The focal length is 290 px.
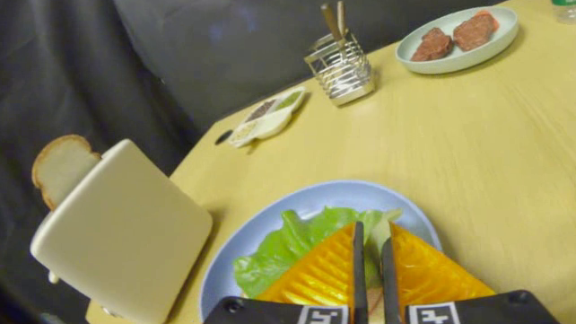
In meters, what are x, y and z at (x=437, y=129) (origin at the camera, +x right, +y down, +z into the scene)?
(0.153, -0.035, 0.273)

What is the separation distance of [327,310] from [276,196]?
28.9 centimetres

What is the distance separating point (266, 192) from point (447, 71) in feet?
1.005

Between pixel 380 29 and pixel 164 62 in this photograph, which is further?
pixel 164 62

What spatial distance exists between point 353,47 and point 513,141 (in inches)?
13.38

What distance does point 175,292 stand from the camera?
290mm

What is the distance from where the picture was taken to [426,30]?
460mm

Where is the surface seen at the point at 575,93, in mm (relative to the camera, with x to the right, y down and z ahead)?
(265, -62, 170)

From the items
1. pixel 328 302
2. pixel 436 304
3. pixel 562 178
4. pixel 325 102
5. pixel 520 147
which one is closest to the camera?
pixel 436 304

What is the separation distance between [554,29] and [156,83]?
110.8cm

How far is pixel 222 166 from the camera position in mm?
562

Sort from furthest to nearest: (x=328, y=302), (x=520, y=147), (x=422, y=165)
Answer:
(x=422, y=165) → (x=520, y=147) → (x=328, y=302)

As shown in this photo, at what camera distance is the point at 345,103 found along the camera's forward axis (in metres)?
0.460

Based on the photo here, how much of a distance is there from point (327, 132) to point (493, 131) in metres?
0.241

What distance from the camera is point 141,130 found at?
0.889m

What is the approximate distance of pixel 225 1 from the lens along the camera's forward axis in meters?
0.728

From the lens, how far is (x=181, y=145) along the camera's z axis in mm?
1008

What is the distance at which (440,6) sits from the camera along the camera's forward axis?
0.558 m

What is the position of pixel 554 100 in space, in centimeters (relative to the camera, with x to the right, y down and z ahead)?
(24.4, -5.6, 18.5)

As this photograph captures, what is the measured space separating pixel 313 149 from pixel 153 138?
0.717 m

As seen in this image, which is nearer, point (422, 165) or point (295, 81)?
point (422, 165)

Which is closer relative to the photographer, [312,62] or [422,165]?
[422,165]

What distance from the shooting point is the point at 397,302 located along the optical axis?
85mm
